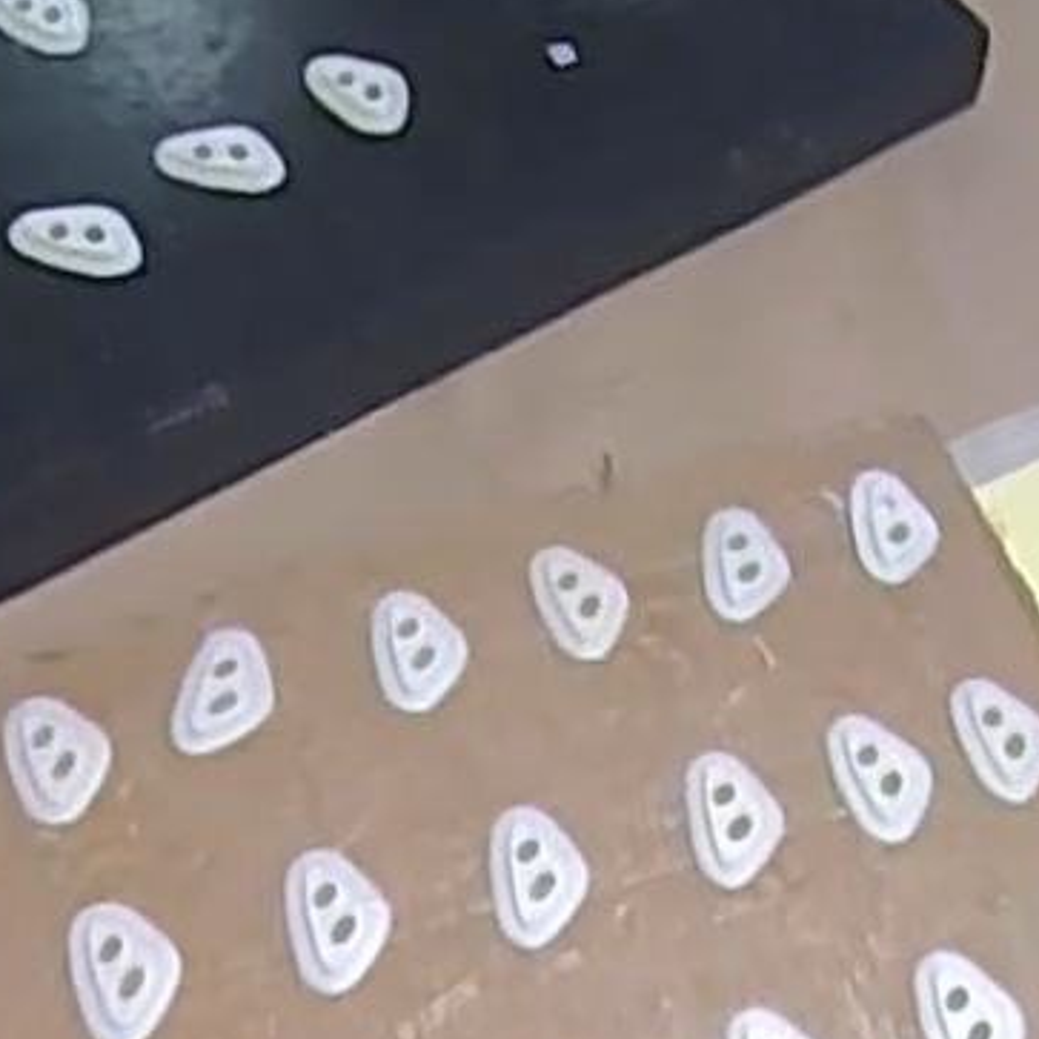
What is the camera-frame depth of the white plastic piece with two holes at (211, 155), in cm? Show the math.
Edge pixels: (152, 154), (287, 170)
Physical size across the view ≈ 2.8 cm
Size in the image = sqrt((287 - 152)^2 + (170 - 154)^2) = 136 px
Focal length ≈ 2010 px
Distance from the camera = focal length * physical size / size in the image = 2010 * 2.8 / 136 = 41.4 cm
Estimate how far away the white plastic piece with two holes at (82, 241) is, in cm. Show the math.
Edge pixels: (6, 241), (141, 242)
Physical size across the view ≈ 2.7 cm
Size in the image = sqrt((141 - 6)^2 + (242 - 241)^2) = 135 px
Distance from the camera = focal length * physical size / size in the image = 2010 * 2.7 / 135 = 40.2 cm
